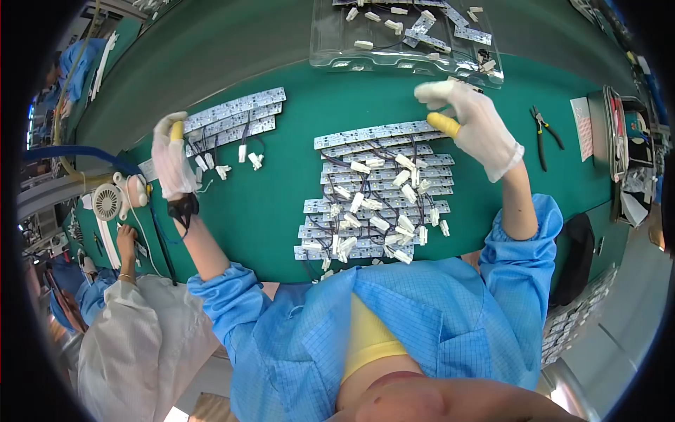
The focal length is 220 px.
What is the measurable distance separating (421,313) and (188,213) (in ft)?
1.04

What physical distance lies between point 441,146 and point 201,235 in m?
0.40

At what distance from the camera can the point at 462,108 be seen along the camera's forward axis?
0.630 ft

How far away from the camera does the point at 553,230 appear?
0.23m

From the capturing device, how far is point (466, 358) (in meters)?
0.14

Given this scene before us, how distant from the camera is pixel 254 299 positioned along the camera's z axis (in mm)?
298

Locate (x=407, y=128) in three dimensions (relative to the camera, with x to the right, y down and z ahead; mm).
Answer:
(83, -109, 287)

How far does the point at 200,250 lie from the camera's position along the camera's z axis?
280 millimetres

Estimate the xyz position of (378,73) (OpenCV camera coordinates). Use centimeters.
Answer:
(4.7, -20.3, 28.9)

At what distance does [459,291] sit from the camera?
227mm

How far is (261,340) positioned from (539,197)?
20.58 inches

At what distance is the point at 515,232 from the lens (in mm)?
261

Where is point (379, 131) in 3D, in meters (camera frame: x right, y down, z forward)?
(0.044, -0.103, 0.290)

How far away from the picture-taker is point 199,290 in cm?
28.2

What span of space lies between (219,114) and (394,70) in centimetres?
26.8

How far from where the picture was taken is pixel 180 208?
0.745 ft
